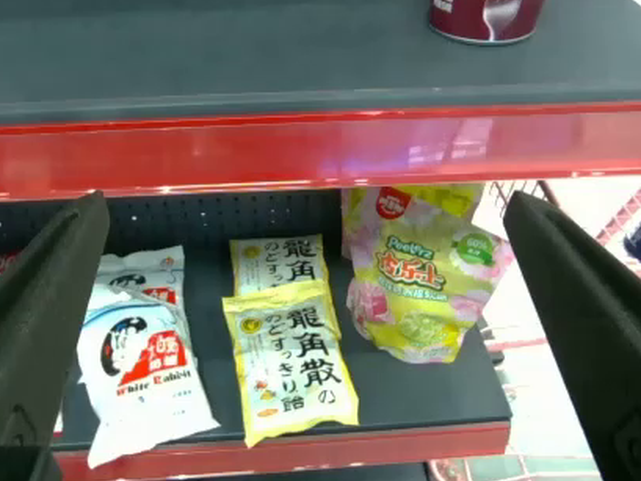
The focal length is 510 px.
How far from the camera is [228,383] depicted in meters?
0.588

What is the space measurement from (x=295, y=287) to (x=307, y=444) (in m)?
0.189

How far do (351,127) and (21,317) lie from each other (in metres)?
0.200

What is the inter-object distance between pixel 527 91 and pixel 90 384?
0.517 m

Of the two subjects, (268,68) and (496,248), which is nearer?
(268,68)

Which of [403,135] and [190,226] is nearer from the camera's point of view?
[403,135]

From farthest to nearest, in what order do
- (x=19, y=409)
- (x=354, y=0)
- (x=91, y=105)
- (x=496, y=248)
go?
(x=496, y=248), (x=354, y=0), (x=91, y=105), (x=19, y=409)

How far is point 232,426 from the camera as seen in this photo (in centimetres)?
55.4

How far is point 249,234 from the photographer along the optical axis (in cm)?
72.4

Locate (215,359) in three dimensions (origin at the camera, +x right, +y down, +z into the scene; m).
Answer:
(-0.127, 0.142, 0.607)

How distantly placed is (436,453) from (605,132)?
436mm

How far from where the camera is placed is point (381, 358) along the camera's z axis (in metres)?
0.628

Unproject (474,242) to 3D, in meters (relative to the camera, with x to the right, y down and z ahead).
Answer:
(0.149, 0.001, 0.529)

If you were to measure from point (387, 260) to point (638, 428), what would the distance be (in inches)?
18.76

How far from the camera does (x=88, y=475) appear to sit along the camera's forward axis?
21.00 inches

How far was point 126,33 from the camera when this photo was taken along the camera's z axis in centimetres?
31.3

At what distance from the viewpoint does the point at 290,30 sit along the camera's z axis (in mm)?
319

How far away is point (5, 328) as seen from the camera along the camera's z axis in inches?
3.16

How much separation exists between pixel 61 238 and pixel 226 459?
51.8 centimetres

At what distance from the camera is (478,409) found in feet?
1.954

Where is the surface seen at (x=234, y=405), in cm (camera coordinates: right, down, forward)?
(-9.8, 18.3, 57.1)

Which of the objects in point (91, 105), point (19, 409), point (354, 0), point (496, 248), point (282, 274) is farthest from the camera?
point (282, 274)

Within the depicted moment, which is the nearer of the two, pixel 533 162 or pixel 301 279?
pixel 533 162
